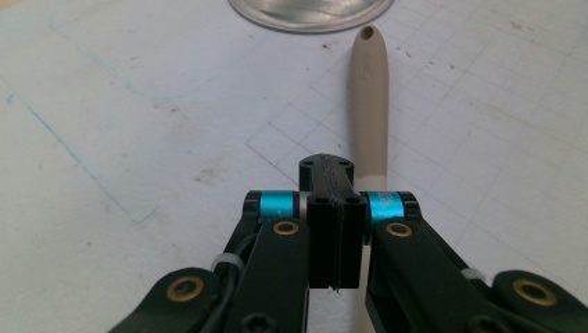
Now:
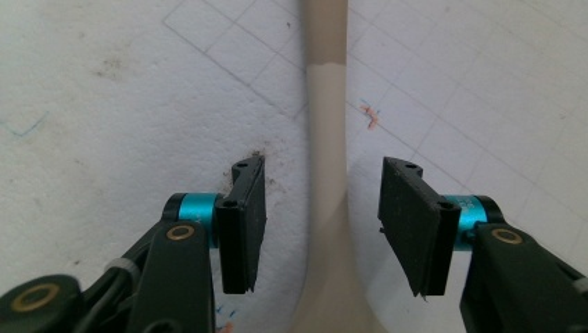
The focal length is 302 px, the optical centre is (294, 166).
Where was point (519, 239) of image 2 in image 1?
on the gripper
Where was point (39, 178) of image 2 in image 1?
[145, 256]
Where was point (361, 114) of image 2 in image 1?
hidden
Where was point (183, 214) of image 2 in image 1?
on the gripper
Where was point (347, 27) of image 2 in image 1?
[386, 147]
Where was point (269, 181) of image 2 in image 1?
hidden
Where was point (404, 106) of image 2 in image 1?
[438, 211]
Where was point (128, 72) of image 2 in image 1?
[218, 179]
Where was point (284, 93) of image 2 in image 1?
hidden
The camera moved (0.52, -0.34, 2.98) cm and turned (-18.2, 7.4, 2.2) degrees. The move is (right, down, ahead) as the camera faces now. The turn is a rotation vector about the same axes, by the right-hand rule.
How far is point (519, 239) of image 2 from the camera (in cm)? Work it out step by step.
Same point in image 1: it moves with the camera, so can't triangulate
Depth ≈ 6.5 cm
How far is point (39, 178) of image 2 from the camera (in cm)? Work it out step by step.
Same point in image 1: (145, 256)
Lens distortion: small
With the camera's turn undone = (145, 256) rotated by (18.2, -7.4, -2.2) degrees = (103, 167)
Disparity in x = 103 − 39 = 64 px
Pixels from centre = 103 − 294 = -191 px
Depth = (focal length × move right − pixels from centre × move ahead) / disparity = (302 × 0.52 − (-191) × 2.98) / 64 = (157.04 − (-569.18)) / 64 = 726.22 / 64 = 11.3 cm
